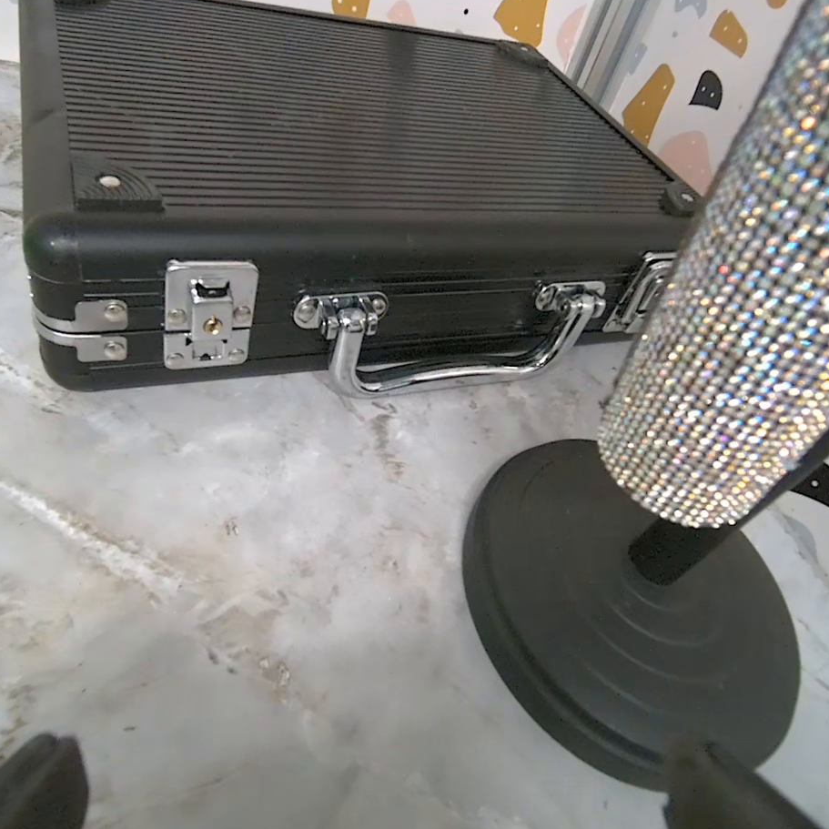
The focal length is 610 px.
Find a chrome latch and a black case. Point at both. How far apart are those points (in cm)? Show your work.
Chrome latch: pixel (208, 314), depth ≈ 19.5 cm
Black case: pixel (345, 146), depth ≈ 24.1 cm
Difference in the image plane ≈ 8.0 cm
Depth difference = 24.1 − 19.5 = 4.6 cm
Total distance = √(difference in the image plane² + depth difference²) = √(8.0² + 4.6²) = 9.2 cm
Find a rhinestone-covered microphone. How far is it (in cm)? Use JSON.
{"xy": [791, 250], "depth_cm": 9.5}
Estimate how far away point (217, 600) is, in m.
0.18
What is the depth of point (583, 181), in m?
0.27
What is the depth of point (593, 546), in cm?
19.9
